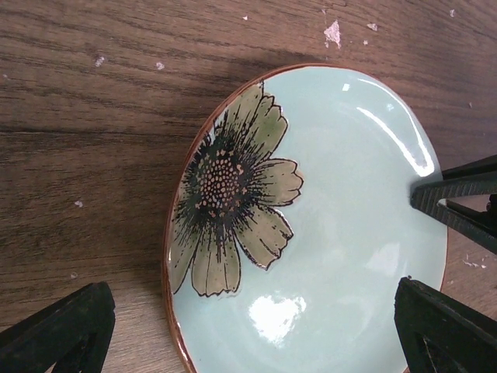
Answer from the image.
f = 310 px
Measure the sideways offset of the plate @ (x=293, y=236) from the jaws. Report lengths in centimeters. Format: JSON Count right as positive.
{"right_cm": 2.3}
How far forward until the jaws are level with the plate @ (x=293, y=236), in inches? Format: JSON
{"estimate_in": 2.9}
